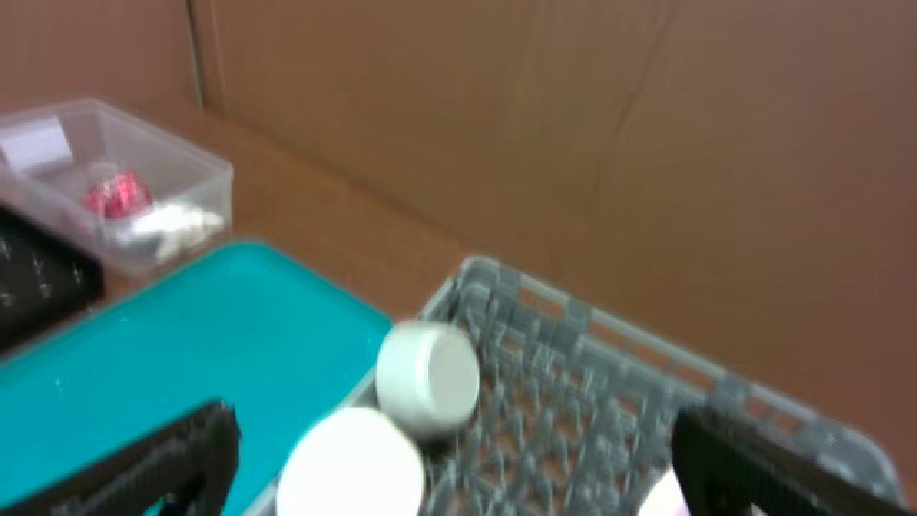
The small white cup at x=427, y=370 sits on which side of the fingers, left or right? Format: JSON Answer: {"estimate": "left"}
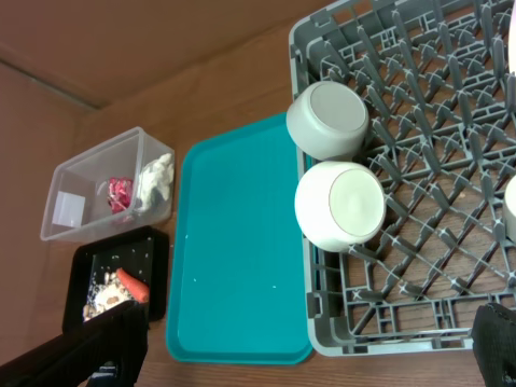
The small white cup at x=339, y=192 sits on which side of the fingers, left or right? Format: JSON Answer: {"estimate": "right"}
